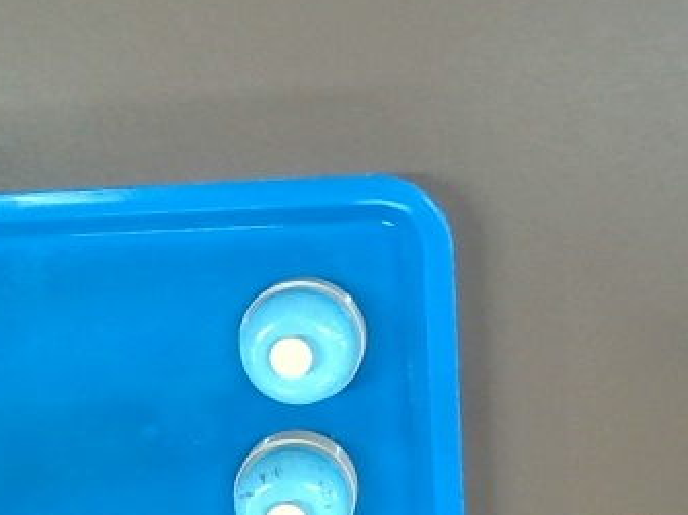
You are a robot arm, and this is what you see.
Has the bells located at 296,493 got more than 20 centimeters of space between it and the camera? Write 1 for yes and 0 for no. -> 1
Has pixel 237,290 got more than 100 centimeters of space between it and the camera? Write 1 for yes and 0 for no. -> 0
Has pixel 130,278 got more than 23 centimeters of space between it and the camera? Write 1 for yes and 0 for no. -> 1
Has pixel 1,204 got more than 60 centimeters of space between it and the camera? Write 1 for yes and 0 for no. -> 0
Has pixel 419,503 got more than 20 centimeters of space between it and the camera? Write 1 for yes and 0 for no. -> 1
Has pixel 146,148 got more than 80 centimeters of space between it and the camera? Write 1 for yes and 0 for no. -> 0
